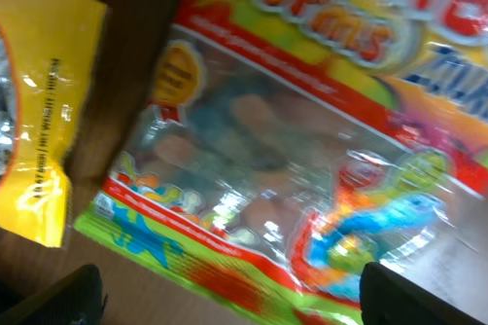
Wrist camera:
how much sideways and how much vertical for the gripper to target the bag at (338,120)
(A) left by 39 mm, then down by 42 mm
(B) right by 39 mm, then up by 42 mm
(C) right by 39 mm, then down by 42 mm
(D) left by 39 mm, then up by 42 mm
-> B
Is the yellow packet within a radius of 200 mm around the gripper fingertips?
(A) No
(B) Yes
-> B
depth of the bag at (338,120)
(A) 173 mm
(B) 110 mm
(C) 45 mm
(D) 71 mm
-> B
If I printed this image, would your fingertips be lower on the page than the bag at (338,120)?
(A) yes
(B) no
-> A
